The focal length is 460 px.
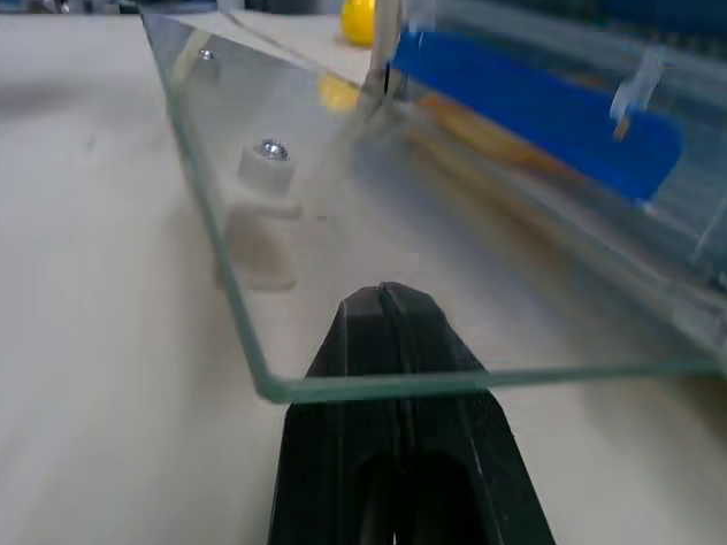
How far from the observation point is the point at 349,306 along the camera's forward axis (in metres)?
0.081

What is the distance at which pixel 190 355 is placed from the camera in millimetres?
150

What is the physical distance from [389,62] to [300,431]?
9.73 inches

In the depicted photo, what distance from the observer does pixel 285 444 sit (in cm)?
6.0

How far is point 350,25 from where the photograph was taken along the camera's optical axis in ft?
1.886

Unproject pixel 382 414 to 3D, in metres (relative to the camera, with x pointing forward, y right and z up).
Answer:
(0.063, 0.003, -0.020)

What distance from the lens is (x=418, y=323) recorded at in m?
0.075

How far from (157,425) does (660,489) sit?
14.3 centimetres

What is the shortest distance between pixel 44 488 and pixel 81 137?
24.8cm

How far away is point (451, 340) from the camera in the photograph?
7.4 cm

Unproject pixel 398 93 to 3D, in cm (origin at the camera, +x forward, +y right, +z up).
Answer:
(26.7, 2.1, 10.6)

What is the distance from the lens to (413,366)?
6.8 centimetres

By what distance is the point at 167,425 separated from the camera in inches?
5.09

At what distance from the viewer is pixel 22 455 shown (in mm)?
119

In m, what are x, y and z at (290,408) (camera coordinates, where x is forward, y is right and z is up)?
(0.064, -0.010, -0.019)
